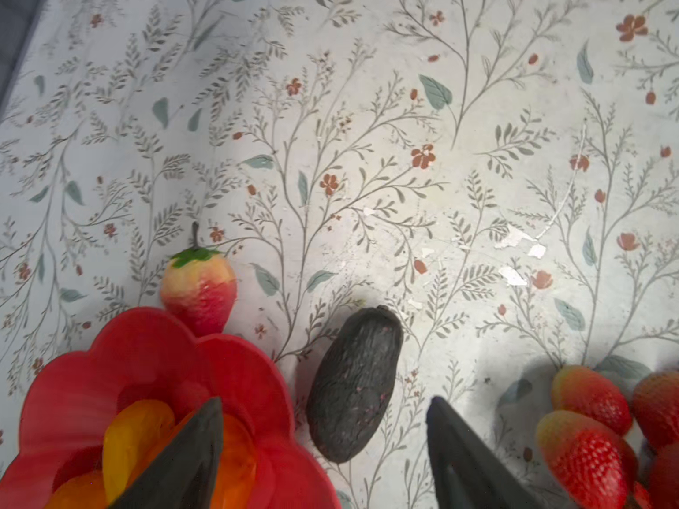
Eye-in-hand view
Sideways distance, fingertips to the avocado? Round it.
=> right by 0.02m
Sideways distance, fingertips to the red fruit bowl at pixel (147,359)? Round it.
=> left by 0.13m
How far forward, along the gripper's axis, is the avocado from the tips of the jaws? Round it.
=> approximately 0.06m
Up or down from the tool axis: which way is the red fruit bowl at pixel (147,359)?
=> down
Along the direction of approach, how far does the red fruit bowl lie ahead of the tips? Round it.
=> approximately 0.11m
